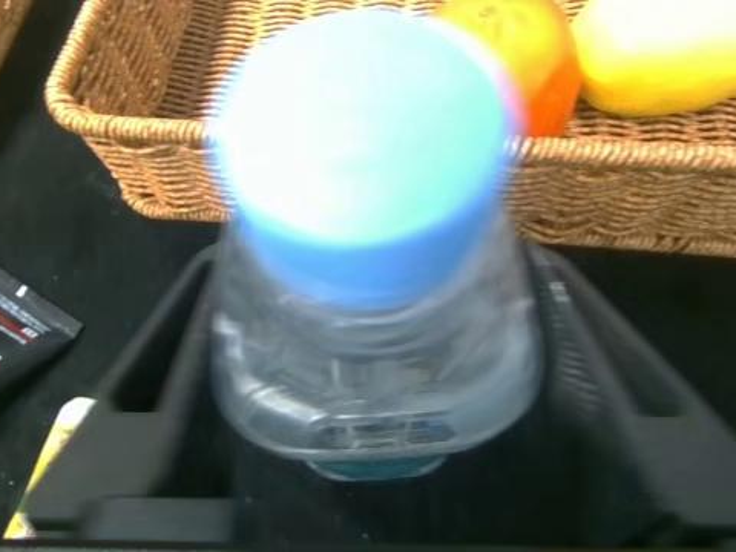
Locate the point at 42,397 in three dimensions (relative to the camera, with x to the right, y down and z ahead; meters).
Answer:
(-0.143, 0.054, 0.209)

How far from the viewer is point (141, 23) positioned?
243 millimetres

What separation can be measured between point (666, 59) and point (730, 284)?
9.9cm

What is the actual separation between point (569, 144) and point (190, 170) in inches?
5.80

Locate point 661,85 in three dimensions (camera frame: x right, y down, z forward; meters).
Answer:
(0.123, -0.080, 0.216)

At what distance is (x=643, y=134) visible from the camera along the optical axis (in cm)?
25.0

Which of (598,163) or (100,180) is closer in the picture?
(598,163)

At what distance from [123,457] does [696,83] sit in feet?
0.812

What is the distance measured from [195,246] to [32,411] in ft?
0.332

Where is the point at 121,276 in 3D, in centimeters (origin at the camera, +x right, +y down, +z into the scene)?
(-11.8, 0.0, 23.2)

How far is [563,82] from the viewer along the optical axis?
7.54 inches

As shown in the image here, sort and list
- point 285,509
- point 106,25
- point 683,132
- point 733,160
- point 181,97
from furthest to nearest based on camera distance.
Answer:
point 181,97
point 683,132
point 106,25
point 285,509
point 733,160

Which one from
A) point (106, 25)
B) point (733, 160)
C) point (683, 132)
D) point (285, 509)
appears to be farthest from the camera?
point (683, 132)

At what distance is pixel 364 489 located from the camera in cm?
19.1

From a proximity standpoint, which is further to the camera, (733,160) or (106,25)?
(106,25)

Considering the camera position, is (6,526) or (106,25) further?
(106,25)

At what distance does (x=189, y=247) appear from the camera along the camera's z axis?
23.7cm

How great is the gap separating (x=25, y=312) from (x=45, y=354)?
0.081ft

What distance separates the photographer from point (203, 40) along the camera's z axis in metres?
0.289

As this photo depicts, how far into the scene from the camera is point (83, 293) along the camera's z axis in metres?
0.230

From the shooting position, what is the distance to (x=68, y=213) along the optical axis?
24.9cm

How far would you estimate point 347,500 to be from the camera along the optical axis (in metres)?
0.190

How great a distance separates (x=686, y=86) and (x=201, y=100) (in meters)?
0.233
